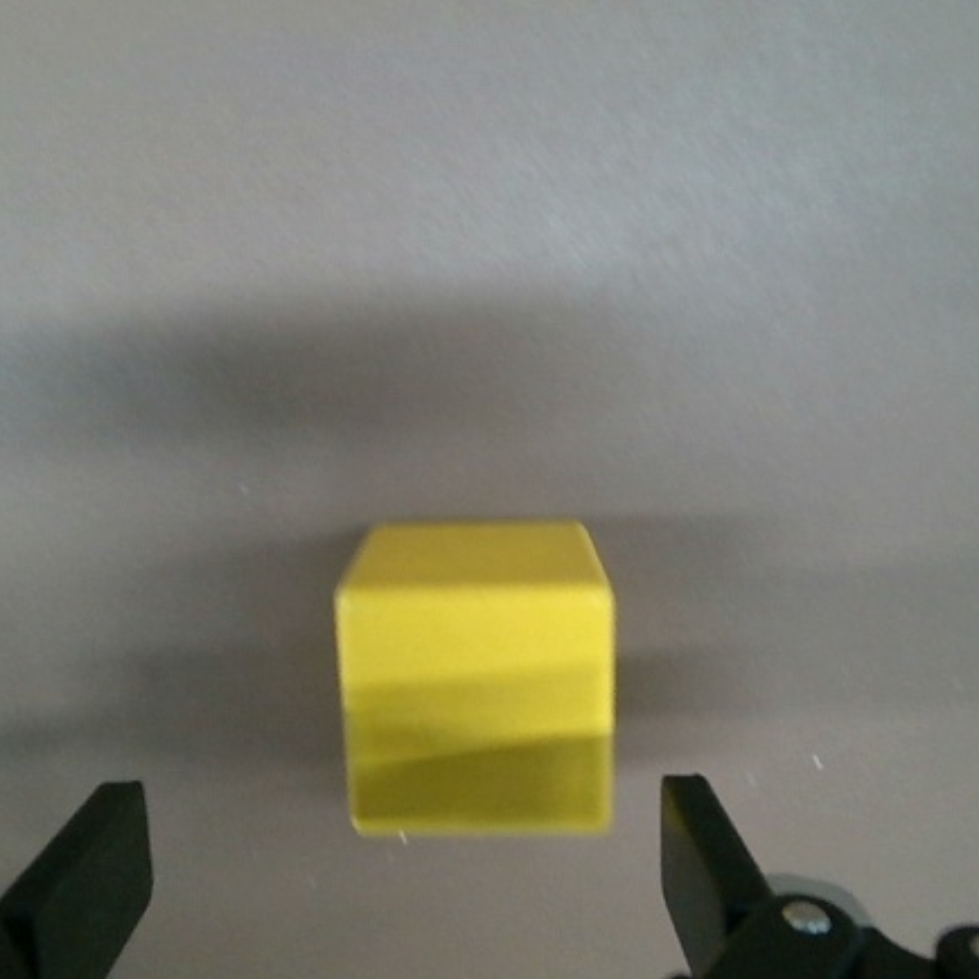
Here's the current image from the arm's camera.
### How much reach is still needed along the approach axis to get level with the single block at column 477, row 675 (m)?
0.006 m

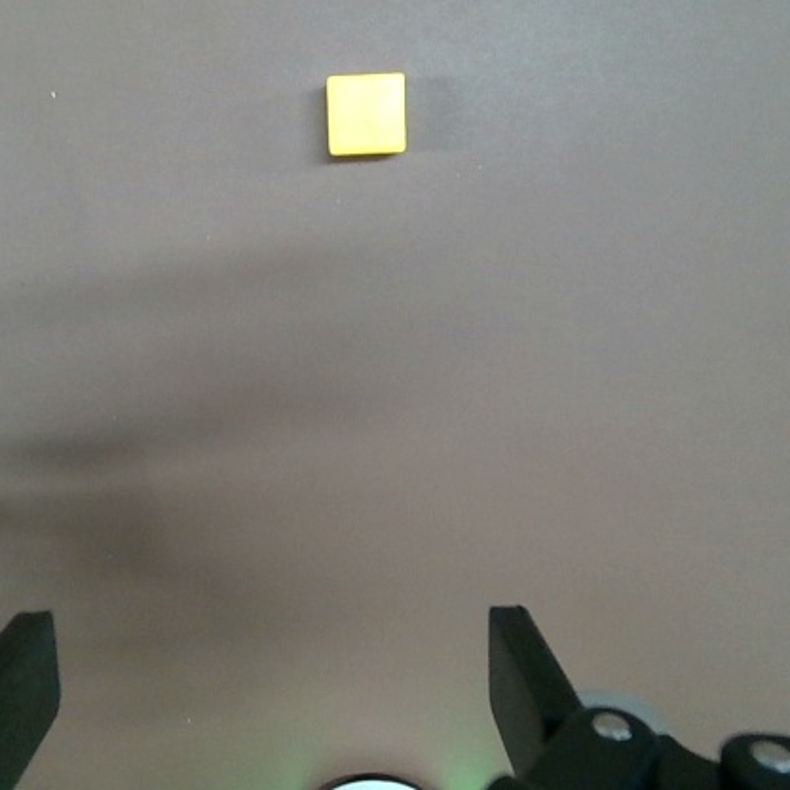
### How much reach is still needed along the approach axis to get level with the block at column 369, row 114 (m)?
0.349 m

